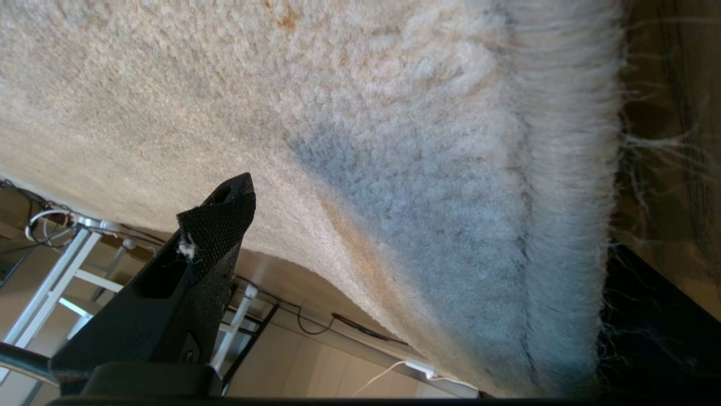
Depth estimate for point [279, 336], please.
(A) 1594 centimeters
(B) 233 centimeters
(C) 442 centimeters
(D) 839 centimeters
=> (B) 233 centimeters
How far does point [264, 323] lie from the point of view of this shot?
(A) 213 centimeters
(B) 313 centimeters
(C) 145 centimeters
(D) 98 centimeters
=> (A) 213 centimeters
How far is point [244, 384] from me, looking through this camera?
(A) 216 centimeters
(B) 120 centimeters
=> (A) 216 centimeters
